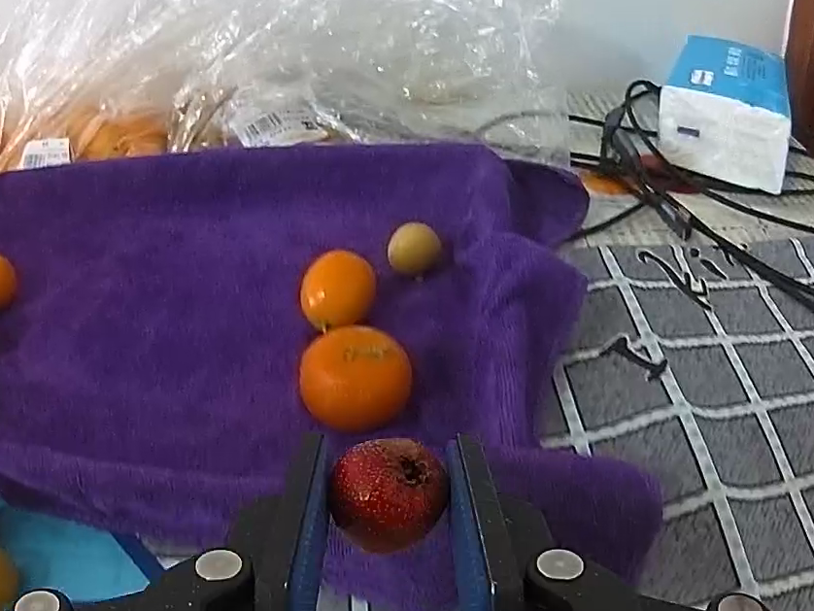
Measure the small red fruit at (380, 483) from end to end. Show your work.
Real size ≈ 2.1 cm
Edge pixels: (347, 450), (427, 531)
Apparent size = √((427 - 347)² + (531 - 450)²) = 114 px
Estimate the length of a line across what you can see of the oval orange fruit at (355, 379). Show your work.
Real size ≈ 4.1 cm
Edge pixels: (298, 379), (412, 379)
Apparent size = 412 - 298 = 114 px
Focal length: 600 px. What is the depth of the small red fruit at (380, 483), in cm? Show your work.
Depth = focal length · real size / apparent size = 600 · 2.1 / 114 = 11.1 cm
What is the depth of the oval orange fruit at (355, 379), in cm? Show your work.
Depth = focal length · real size / apparent size = 600 · 4.1 / 114 = 21.6 cm
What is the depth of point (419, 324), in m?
0.261
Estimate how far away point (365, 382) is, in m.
0.211
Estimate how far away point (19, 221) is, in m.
0.329
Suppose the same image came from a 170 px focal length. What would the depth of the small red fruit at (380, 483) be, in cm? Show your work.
Depth = focal length · real size / apparent size = 170 · 2.1 / 114 = 3.1 cm
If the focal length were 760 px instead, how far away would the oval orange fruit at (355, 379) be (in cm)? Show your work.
Depth = focal length · real size / apparent size = 760 · 4.1 / 114 = 27.3 cm
